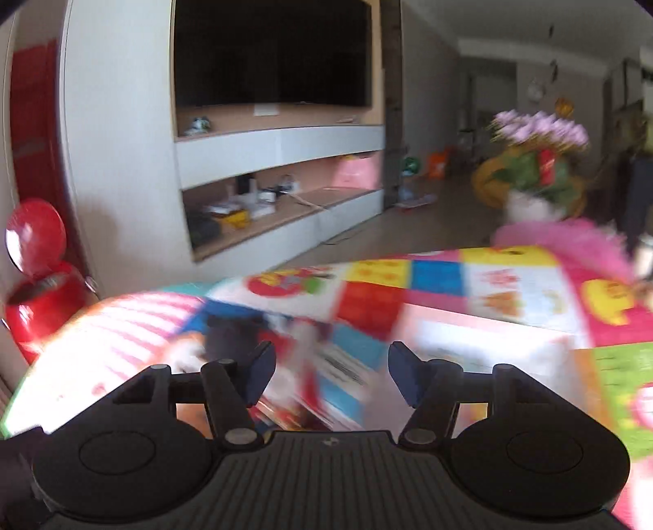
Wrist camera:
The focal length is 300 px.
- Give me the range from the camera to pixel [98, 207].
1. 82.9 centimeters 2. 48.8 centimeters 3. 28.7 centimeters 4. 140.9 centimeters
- 1
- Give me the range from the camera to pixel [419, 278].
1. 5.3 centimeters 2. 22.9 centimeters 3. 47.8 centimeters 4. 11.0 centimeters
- 3
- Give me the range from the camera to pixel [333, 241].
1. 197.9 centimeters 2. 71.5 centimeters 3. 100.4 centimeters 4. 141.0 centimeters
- 1
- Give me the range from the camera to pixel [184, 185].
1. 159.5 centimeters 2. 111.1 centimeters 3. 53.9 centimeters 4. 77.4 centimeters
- 2
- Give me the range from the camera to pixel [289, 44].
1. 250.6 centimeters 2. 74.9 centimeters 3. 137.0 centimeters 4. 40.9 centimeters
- 3
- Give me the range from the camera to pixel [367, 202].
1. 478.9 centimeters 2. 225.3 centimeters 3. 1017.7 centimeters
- 2
